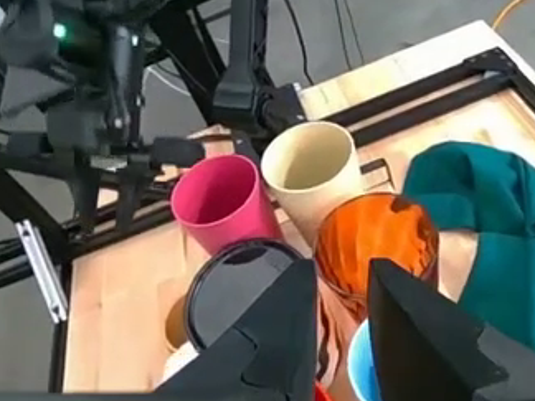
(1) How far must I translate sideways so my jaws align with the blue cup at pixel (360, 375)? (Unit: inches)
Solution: right: 1.2 in
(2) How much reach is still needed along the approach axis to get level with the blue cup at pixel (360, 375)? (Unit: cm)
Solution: 17.3 cm
